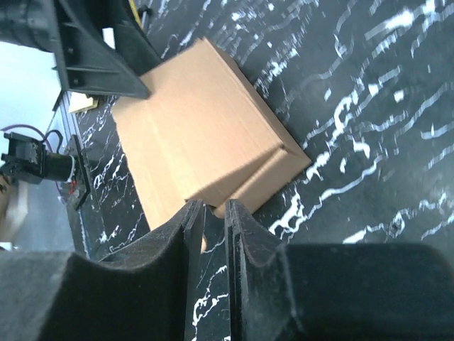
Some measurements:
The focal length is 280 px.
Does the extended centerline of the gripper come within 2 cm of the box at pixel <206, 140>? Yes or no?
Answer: no
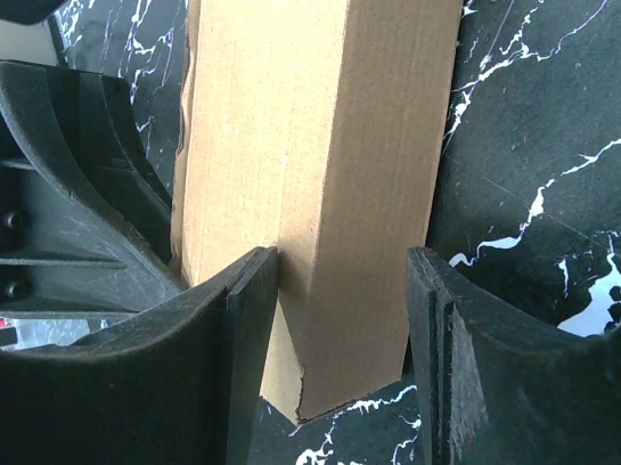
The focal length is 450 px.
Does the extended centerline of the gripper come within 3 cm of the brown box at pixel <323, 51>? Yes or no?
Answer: no
